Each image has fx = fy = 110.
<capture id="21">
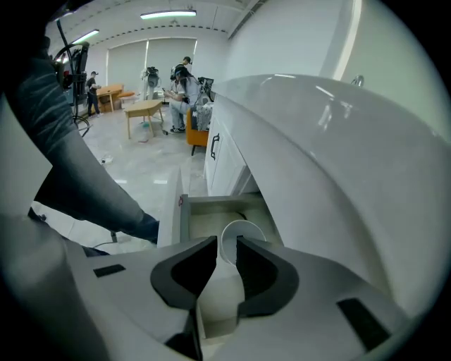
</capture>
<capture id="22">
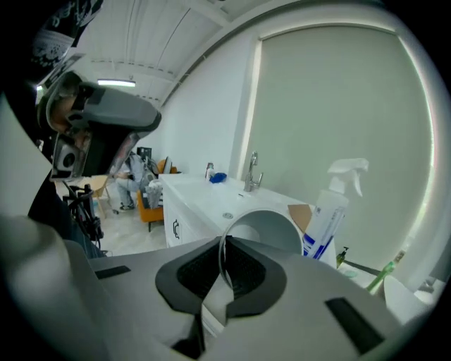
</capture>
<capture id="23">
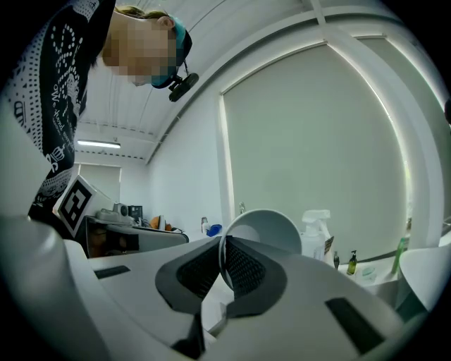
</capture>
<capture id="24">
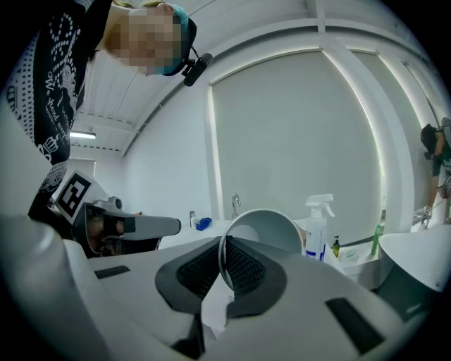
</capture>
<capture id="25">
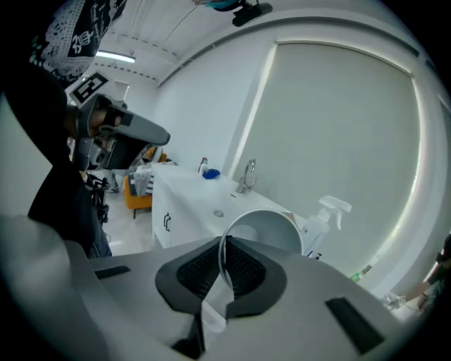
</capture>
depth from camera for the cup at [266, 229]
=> The cup at [266, 229] has a depth from the camera of 0.119 m.
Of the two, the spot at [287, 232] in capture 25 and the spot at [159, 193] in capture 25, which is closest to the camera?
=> Between the spot at [287, 232] in capture 25 and the spot at [159, 193] in capture 25, the one more in the foreground is the spot at [287, 232] in capture 25.
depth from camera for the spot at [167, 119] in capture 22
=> The image puts the spot at [167, 119] in capture 22 at a depth of 2.470 m.
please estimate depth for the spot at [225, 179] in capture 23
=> The image puts the spot at [225, 179] in capture 23 at a depth of 1.074 m.
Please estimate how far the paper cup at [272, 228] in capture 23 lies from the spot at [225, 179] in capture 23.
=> The estimated distance from the spot at [225, 179] in capture 23 to the paper cup at [272, 228] in capture 23 is 0.964 m.
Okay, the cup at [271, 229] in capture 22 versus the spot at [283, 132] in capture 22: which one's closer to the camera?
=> When the cup at [271, 229] in capture 22 and the spot at [283, 132] in capture 22 are compared by distance to the camera, the closer is the cup at [271, 229] in capture 22.
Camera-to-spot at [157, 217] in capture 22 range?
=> From where the picture was taken, the spot at [157, 217] in capture 22 is about 1.116 m away.
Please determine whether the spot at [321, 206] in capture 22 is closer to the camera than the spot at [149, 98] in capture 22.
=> yes
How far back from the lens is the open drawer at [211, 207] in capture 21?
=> The image puts the open drawer at [211, 207] in capture 21 at a depth of 0.227 m.
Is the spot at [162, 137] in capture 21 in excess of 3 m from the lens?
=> no
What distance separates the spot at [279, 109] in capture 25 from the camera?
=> The spot at [279, 109] in capture 25 appears at a camera distance of 0.756 m.
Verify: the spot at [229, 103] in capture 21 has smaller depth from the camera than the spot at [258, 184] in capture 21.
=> no
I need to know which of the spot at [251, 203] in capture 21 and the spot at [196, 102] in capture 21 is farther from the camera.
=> Between the spot at [196, 102] in capture 21 and the spot at [251, 203] in capture 21, the one that lies farther from the camera is the spot at [196, 102] in capture 21.
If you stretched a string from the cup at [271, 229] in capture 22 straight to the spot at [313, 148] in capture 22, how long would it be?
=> In the real scene, the cup at [271, 229] in capture 22 and the spot at [313, 148] in capture 22 are separated by 0.782 m, point to point.
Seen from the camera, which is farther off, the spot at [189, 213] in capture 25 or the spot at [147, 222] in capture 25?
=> Depth comparison of the spot at [189, 213] in capture 25 and the spot at [147, 222] in capture 25: the farther is the spot at [147, 222] in capture 25.
